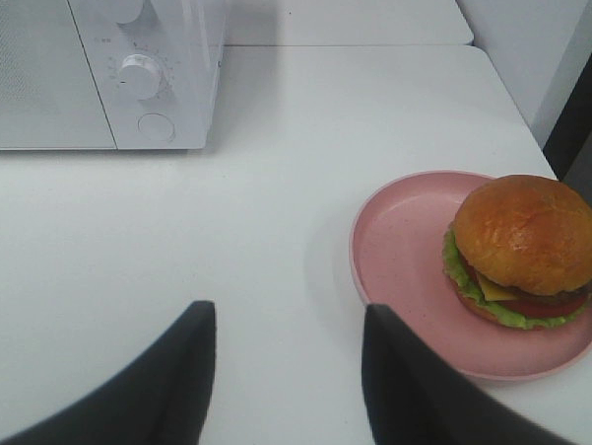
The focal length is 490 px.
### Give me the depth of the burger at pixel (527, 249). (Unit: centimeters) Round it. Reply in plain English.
In camera coordinates, the burger at pixel (527, 249) has a depth of 34 cm.

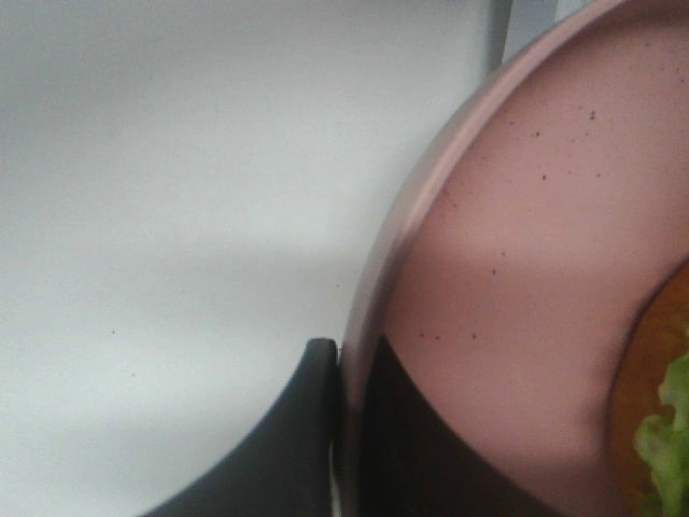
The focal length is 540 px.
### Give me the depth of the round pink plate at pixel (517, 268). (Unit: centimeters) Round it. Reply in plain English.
In camera coordinates, the round pink plate at pixel (517, 268) has a depth of 14 cm.

